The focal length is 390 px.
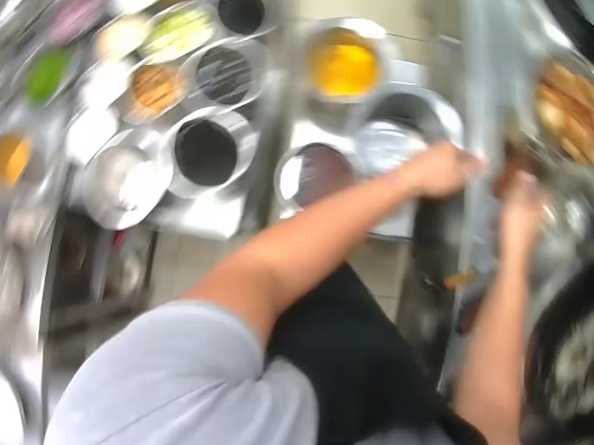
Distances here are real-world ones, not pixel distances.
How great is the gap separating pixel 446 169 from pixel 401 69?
2.116ft

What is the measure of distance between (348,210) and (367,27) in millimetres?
640

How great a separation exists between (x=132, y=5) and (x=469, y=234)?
92.2cm

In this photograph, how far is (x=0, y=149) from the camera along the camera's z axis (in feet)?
2.216

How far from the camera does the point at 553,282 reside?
76.1 cm

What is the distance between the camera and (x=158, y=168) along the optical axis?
0.701 m

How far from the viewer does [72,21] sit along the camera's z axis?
2.326 ft

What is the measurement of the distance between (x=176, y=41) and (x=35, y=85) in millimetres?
366

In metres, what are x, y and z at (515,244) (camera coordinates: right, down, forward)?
(0.326, 0.039, 0.504)

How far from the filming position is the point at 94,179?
671 millimetres

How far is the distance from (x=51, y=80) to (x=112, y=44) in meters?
0.172

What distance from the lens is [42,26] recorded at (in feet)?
2.299

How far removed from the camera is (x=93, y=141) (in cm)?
71.9

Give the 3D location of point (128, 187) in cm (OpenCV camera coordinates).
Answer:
(-35.3, -6.9, 74.8)

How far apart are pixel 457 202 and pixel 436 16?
1.059 m

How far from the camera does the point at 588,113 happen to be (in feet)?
2.032

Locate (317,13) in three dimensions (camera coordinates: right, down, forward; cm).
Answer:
(10.2, -91.8, 151.5)

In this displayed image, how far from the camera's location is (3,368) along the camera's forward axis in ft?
2.239
